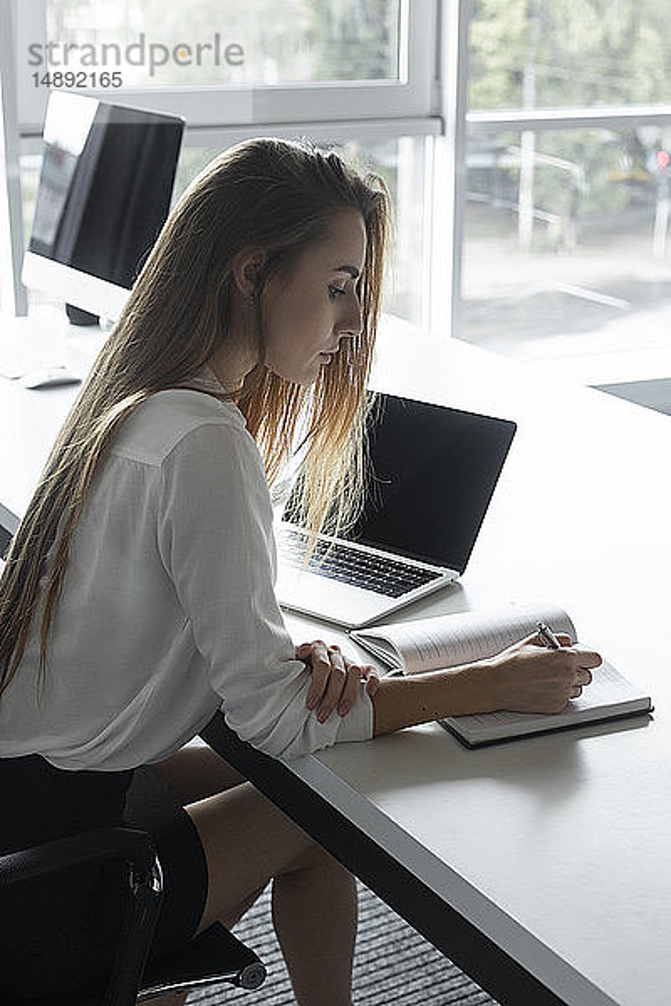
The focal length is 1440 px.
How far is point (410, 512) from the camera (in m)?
1.713
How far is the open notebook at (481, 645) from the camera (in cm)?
143.5
